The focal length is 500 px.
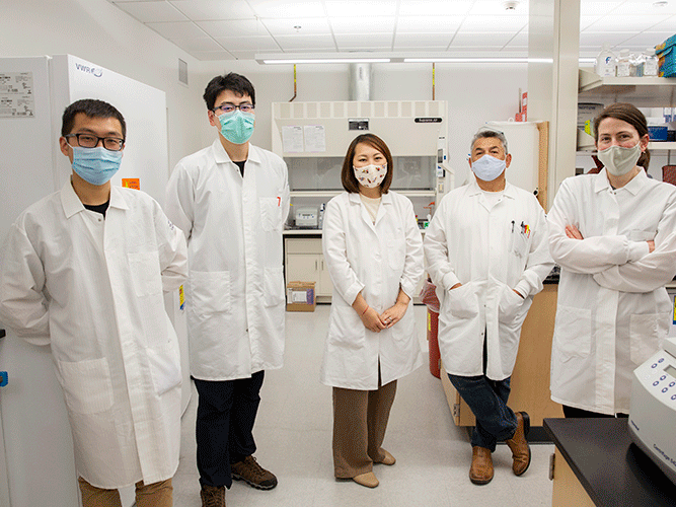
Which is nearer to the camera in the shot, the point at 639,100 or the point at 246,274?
the point at 246,274

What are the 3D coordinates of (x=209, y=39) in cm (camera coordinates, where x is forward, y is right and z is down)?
(505, -129, -216)

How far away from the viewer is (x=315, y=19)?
450cm

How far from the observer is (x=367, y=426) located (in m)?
2.20

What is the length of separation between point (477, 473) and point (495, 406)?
0.32 metres

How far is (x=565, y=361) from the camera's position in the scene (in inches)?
73.2

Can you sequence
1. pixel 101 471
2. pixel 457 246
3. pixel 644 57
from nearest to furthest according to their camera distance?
pixel 101 471
pixel 457 246
pixel 644 57

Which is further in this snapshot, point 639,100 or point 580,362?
point 639,100

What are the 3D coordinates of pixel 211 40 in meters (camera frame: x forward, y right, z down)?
(5.09, -1.28, -2.17)

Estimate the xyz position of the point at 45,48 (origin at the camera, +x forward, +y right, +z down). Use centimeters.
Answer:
(323, -187, -131)

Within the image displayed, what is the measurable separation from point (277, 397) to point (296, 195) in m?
2.89

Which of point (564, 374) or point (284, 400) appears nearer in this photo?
point (564, 374)

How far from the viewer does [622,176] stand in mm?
1801

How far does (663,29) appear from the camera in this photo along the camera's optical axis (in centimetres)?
468

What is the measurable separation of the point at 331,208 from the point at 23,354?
123 cm

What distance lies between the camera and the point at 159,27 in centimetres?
463

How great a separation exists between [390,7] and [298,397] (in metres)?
3.20

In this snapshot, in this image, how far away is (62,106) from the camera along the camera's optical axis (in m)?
1.66

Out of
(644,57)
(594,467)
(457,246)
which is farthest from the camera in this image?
(644,57)

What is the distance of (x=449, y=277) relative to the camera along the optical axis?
2.10 m

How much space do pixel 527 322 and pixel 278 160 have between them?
141 centimetres

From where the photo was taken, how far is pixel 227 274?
1925 mm

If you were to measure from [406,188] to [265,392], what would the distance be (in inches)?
133
